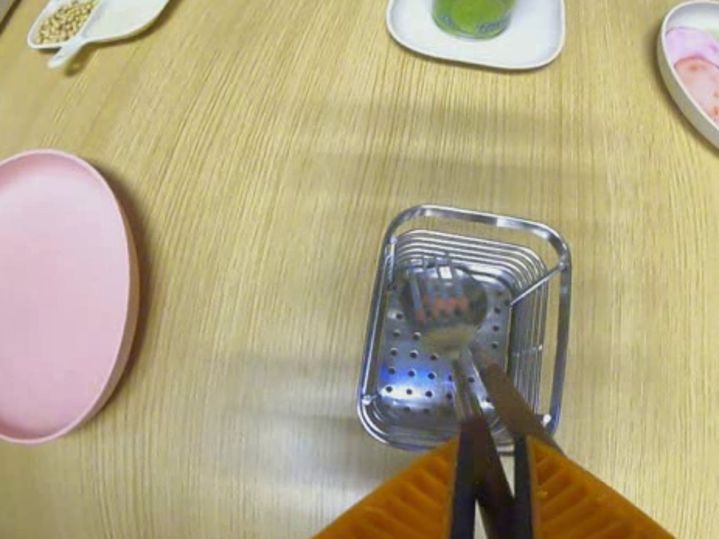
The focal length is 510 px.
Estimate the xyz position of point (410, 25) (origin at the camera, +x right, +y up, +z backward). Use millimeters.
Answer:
(28, 207, -340)

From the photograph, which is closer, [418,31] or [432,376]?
[432,376]

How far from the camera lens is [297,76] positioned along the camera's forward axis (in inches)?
13.36

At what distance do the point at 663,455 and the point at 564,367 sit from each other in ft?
0.29

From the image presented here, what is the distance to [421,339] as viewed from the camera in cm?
25.9

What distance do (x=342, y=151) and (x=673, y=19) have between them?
289 mm

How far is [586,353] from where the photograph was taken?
262mm

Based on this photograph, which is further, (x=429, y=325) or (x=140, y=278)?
(x=140, y=278)

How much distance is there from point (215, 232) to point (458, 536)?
10.08 inches

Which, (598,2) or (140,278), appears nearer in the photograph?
(140,278)

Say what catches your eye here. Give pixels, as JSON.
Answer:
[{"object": "wire cutlery holder", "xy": [466, 326]}, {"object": "utensil handle", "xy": [486, 404]}]

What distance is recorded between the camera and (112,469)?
26.8cm

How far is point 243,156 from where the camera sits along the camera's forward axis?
322 mm

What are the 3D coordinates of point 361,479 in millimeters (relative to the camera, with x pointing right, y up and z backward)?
(-6, -130, -258)

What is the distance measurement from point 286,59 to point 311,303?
8.11 inches

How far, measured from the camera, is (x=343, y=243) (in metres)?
0.30

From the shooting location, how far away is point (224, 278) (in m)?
0.30

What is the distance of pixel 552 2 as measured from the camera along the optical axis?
13.18 inches
